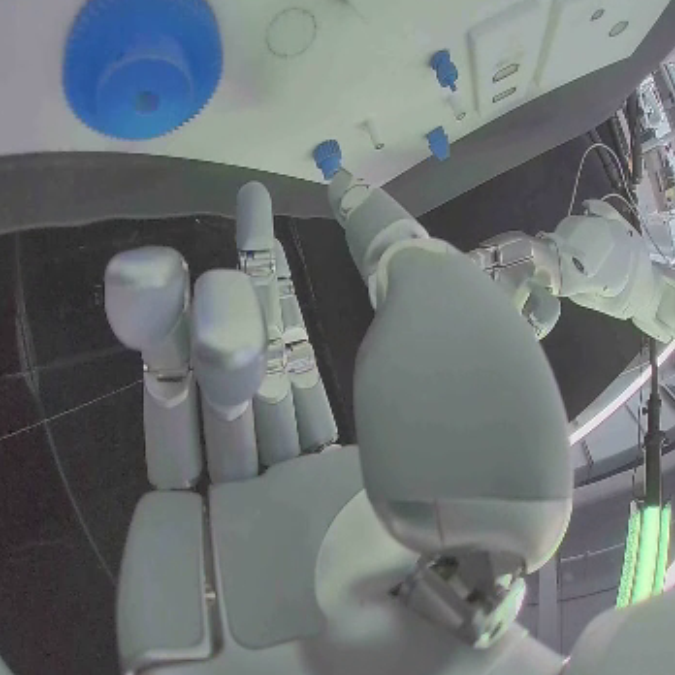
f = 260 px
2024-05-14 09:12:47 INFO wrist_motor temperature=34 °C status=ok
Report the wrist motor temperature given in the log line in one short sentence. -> The wrist motor temperature is 34 °C.
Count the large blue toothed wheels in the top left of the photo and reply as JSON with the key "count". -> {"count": 1}
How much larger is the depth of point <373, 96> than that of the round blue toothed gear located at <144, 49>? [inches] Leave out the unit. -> 3.9
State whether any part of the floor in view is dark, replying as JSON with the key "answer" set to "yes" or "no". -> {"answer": "yes"}
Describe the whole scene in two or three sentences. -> A pale robotic hand with jointed fingers reaches towards a light-coloured board that holds several blue parts. Another robotic hand is visible on the right, above a dark floor. A bright green strip glows near the lower right edge.
